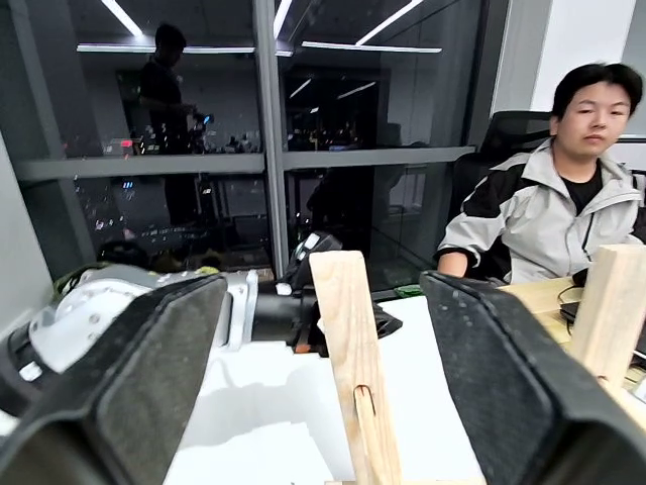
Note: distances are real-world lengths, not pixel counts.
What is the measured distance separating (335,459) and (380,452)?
0.128m

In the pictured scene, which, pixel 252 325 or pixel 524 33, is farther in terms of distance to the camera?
pixel 524 33

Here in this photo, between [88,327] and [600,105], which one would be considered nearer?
[88,327]

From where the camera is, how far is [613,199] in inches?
31.21

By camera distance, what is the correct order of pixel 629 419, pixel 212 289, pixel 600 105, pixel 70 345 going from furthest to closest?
1. pixel 600 105
2. pixel 70 345
3. pixel 212 289
4. pixel 629 419

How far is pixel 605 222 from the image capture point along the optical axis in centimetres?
80.9

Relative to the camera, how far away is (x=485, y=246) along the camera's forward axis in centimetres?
88.1

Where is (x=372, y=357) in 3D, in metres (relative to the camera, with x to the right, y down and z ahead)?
(0.031, 0.059, 0.188)

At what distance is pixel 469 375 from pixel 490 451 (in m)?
0.015

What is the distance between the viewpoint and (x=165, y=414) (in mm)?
65

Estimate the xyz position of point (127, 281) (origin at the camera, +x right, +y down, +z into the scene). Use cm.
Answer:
(-12.9, 1.4, 20.3)

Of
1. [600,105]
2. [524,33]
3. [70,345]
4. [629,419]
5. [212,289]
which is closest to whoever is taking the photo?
[629,419]

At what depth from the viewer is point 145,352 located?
60 mm

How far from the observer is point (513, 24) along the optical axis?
131.5 centimetres

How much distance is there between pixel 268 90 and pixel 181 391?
1.381 metres

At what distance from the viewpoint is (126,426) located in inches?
2.16

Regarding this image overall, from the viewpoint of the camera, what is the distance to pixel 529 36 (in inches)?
49.71

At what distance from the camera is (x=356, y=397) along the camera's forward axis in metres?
0.189

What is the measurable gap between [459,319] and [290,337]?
18.8cm

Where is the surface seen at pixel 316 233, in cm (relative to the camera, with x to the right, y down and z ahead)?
(-0.5, -2.3, 26.5)

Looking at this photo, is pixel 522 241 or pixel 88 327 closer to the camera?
pixel 88 327

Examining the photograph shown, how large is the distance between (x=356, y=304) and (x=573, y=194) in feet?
3.111
